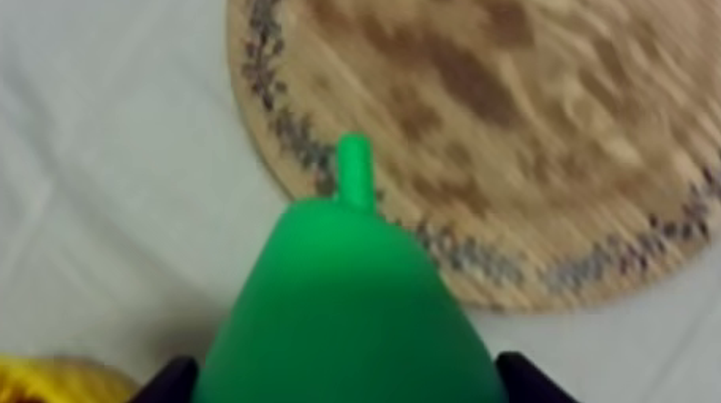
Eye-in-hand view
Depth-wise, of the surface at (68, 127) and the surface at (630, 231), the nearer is the surface at (630, 231).
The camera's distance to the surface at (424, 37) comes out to 32.4 cm.
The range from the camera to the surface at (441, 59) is 32.2 cm.
